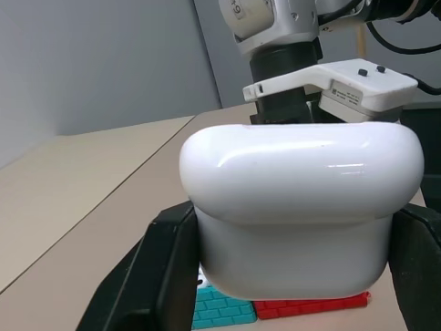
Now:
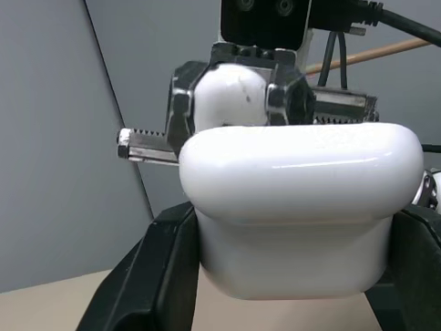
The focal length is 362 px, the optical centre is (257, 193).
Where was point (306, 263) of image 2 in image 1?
moved
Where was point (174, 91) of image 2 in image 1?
out of view
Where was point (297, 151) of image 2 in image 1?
moved
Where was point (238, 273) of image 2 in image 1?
moved
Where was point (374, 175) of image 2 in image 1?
moved
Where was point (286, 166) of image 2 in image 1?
moved
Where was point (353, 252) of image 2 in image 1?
moved
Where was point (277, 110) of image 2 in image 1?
moved
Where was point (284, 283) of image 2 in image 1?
moved
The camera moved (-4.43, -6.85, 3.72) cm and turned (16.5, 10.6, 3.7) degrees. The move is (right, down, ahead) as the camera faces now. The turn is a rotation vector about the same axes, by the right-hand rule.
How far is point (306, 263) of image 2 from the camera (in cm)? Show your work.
Match in image 1: it moved, so can't triangulate
Depth ≈ 8.7 cm
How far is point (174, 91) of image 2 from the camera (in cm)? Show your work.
Match in image 1: out of view, so can't triangulate
Depth ≈ 9.8 cm
